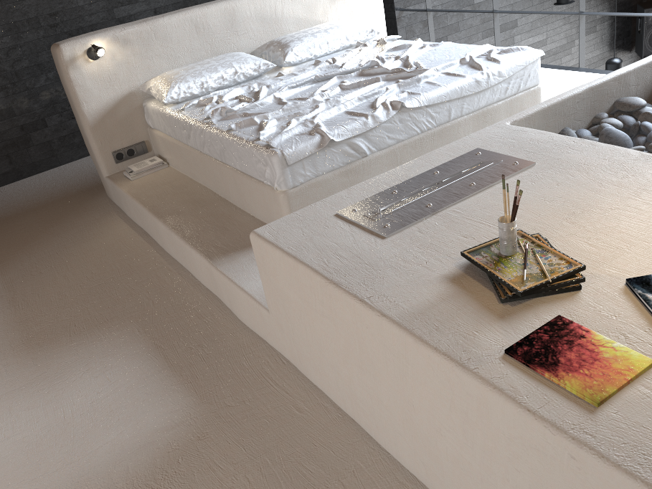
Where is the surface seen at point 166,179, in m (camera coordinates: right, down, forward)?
(-1.05, -0.42, 4.17)

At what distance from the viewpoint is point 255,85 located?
407cm

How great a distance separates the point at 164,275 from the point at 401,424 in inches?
76.4

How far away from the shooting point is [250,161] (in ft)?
10.4

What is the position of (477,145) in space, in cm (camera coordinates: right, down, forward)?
(63, -41, 265)

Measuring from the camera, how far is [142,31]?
4.32m

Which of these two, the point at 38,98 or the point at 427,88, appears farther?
the point at 38,98

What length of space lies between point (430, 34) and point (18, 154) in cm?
421

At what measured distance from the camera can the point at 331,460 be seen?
2.06 meters

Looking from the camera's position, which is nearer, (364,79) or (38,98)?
(364,79)

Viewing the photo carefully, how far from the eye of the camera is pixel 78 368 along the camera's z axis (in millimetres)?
2794

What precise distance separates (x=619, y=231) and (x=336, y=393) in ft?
3.48

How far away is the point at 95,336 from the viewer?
9.85 feet

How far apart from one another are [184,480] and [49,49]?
445 centimetres

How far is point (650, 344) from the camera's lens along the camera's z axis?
4.64ft

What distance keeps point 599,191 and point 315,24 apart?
11.2 feet

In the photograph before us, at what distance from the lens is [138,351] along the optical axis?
2.82 meters

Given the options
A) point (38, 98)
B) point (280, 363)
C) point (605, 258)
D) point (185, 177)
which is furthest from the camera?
point (38, 98)

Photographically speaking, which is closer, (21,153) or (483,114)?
(483,114)

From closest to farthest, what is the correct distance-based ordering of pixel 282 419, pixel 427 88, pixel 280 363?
pixel 282 419 → pixel 280 363 → pixel 427 88

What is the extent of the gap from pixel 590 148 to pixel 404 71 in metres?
1.56

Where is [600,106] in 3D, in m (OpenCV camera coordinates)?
(1.35, -0.68, 3.14)

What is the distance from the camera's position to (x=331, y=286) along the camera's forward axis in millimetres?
1907
